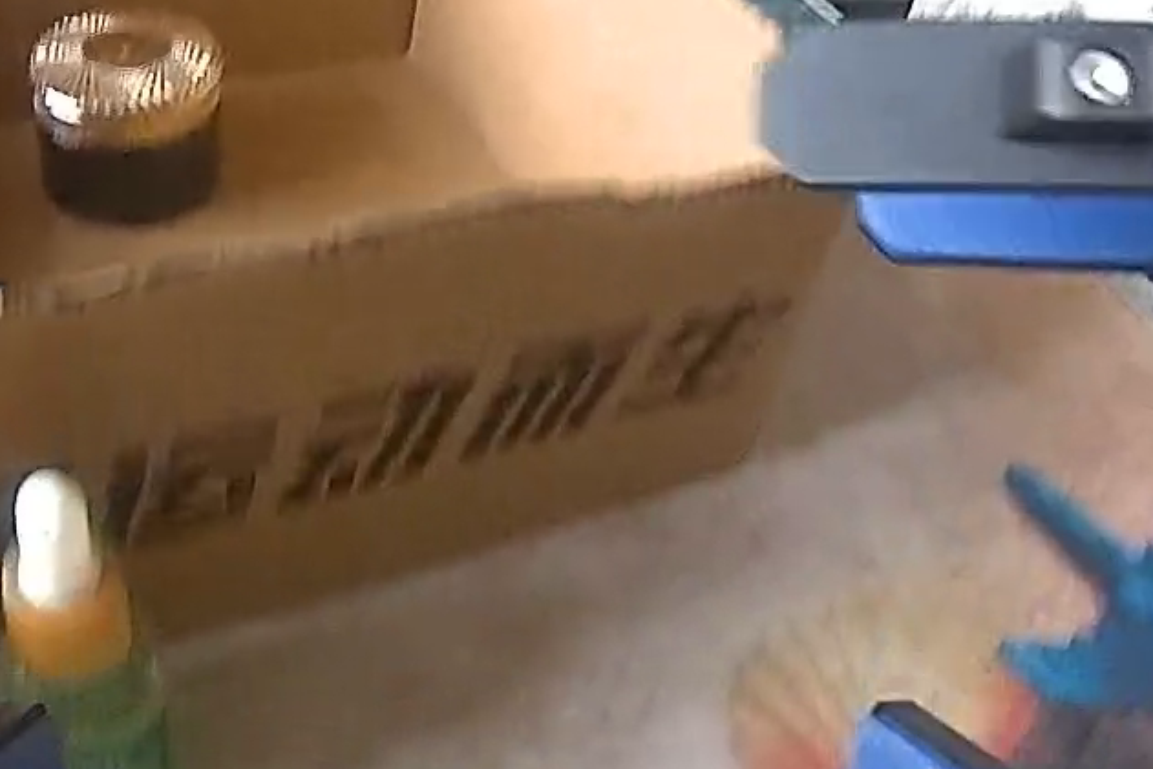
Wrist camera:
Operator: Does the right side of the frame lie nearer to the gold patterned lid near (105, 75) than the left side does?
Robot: no
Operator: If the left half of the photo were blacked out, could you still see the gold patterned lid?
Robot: no
